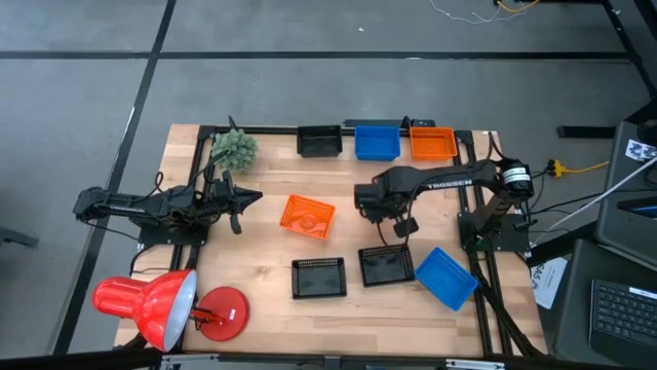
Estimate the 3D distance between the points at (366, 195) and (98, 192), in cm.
70.4
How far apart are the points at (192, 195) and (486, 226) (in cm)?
77.4
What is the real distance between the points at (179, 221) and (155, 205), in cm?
8.1
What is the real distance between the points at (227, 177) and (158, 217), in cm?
20.6
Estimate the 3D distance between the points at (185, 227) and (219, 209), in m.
0.147
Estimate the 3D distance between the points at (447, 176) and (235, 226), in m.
0.525
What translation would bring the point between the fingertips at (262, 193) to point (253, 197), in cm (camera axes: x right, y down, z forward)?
-2.2, 1.1, -1.8
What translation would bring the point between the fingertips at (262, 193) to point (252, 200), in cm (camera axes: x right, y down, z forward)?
-2.6, 2.0, -1.1
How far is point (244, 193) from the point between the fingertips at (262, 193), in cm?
4.8
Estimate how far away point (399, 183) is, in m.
0.720
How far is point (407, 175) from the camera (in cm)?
72.4
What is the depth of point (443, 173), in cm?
69.8
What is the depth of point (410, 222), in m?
0.873
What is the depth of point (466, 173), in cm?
67.8
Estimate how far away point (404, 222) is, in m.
0.875
